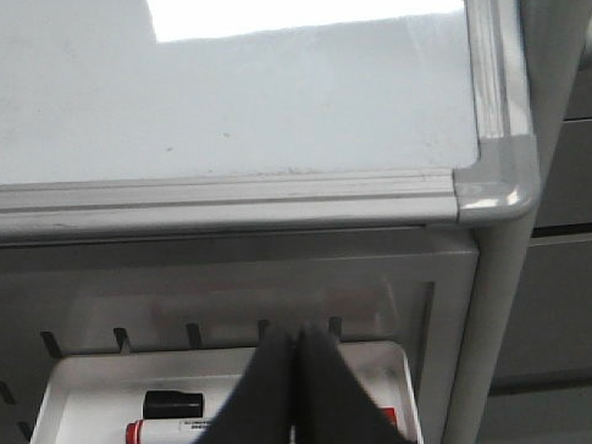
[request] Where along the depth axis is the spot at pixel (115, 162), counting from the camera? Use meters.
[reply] 0.227 m
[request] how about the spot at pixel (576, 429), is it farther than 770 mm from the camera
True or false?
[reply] true
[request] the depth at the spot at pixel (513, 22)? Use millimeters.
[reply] 229 mm
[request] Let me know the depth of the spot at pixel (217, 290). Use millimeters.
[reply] 320 mm
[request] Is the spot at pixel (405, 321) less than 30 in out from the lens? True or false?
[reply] true
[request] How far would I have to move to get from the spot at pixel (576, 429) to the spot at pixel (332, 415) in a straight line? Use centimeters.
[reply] 126.1 cm
